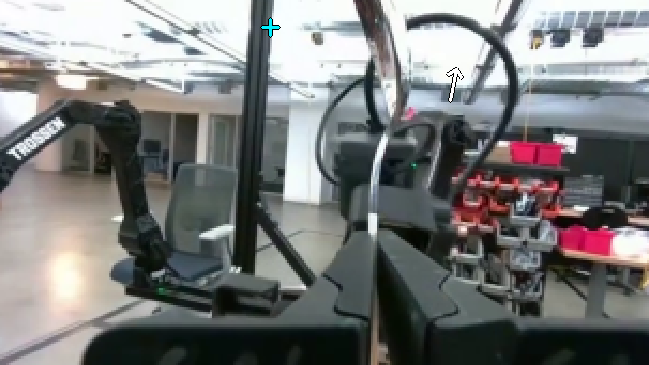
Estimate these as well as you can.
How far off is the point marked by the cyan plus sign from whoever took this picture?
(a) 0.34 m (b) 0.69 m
b
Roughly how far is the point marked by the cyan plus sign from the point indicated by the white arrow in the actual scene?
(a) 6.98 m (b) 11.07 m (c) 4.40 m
c
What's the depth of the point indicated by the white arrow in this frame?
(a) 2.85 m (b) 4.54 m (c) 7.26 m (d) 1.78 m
b
